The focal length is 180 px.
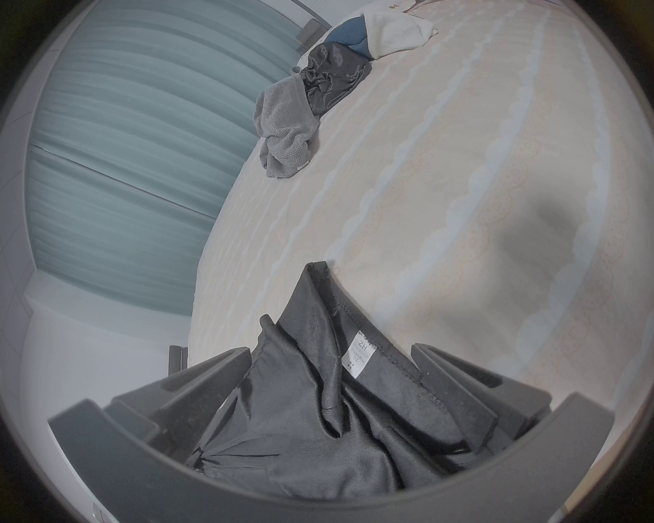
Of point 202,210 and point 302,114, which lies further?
point 202,210

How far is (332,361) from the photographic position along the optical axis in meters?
0.124

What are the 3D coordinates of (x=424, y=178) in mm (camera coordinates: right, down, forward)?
(76, -65, 119)

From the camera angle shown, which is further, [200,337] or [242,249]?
[200,337]

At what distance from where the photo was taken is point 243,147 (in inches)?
44.54

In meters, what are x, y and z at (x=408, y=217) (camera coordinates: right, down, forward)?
(0.061, -0.033, 0.122)

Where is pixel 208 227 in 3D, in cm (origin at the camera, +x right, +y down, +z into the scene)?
(-107.9, -31.6, 141.1)

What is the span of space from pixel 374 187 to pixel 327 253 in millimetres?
78

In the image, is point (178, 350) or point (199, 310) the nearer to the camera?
point (199, 310)

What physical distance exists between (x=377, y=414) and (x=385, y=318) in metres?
0.063

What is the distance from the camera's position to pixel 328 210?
19.3cm

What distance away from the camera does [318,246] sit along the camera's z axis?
0.188m

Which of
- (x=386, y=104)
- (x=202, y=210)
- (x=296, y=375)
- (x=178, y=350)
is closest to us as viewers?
(x=296, y=375)

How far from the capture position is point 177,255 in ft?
4.743

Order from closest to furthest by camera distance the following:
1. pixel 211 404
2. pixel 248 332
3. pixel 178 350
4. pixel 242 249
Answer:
pixel 211 404 < pixel 248 332 < pixel 242 249 < pixel 178 350

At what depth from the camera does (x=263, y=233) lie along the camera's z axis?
31.3 cm

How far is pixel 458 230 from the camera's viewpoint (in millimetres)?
94

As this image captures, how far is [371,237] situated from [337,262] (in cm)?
4.0

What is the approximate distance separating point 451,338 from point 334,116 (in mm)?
358

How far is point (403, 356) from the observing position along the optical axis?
0.097m

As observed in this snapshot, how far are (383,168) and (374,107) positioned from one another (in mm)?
126

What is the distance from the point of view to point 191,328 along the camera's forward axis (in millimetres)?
832

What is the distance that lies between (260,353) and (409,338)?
17.5 centimetres
